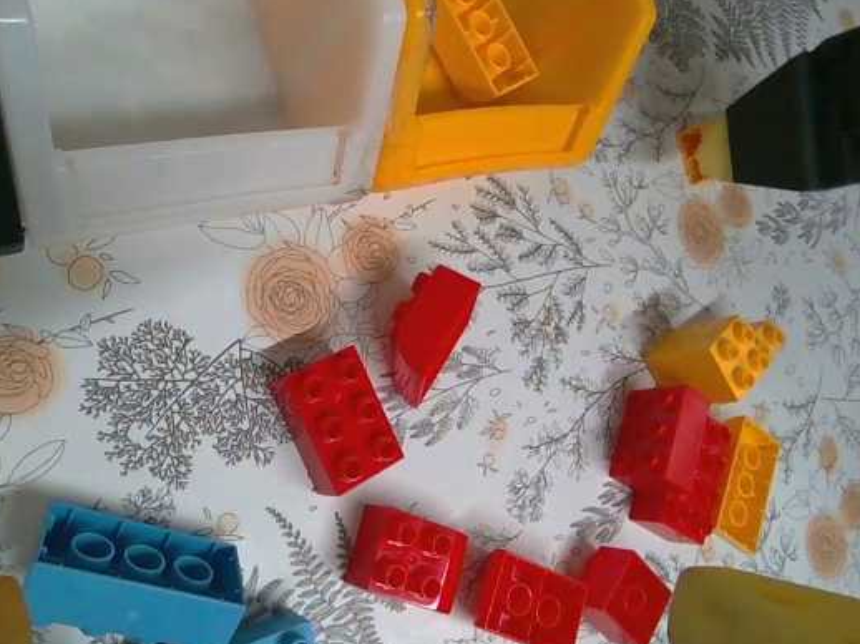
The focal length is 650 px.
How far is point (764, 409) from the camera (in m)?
0.38
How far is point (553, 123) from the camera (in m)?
0.28
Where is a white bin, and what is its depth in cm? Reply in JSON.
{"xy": [176, 93], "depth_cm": 24.6}
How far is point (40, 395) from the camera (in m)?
0.21
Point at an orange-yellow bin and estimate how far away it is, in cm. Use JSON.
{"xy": [583, 19], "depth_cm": 27.3}
